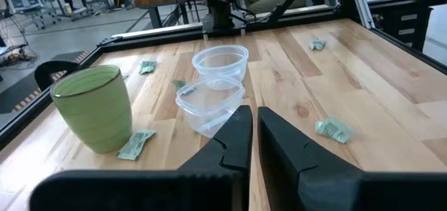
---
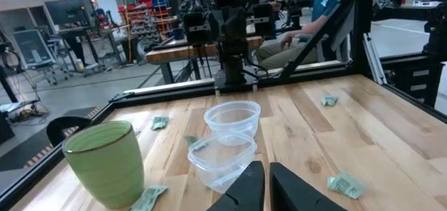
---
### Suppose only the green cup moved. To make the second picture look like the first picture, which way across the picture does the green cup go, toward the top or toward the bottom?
toward the top

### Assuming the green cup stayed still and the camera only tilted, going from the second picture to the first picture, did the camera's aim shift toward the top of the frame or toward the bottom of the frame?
toward the bottom of the frame

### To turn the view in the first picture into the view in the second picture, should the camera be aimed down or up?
up

